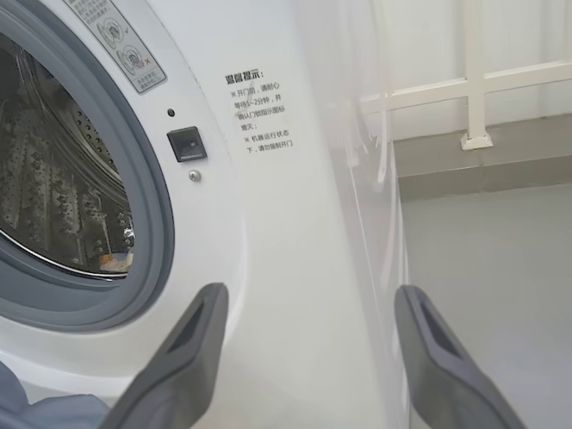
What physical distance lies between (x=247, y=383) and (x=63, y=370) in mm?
243

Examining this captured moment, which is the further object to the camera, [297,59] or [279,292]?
[279,292]

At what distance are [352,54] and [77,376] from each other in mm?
444

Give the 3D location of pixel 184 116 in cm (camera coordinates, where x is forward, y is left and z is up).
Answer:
(28.5, 6.6, 6.3)

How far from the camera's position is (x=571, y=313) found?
64.2 cm

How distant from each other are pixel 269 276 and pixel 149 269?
0.114 metres

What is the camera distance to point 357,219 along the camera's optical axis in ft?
1.021

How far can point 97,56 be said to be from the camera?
280 millimetres

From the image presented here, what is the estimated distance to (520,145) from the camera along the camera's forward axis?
1.058 metres

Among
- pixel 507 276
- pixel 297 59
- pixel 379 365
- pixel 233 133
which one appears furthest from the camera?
pixel 507 276

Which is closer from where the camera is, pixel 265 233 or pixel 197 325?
pixel 197 325

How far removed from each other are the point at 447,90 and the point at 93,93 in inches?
38.94

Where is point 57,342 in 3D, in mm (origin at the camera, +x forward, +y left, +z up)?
(454, 251, -140)

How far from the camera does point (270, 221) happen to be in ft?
0.932

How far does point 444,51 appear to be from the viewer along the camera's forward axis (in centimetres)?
107.1

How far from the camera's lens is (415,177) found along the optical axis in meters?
1.069

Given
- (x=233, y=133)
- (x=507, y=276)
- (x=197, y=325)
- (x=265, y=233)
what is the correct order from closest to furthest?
(x=197, y=325) → (x=233, y=133) → (x=265, y=233) → (x=507, y=276)

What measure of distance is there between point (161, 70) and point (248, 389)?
0.911 ft

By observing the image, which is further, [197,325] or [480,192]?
[480,192]

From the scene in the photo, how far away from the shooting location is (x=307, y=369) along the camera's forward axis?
0.350 metres

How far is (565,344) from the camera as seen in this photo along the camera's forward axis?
0.596 metres

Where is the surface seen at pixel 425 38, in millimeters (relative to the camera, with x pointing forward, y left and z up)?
(1066, -338, 427)

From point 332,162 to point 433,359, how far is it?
0.630 feet
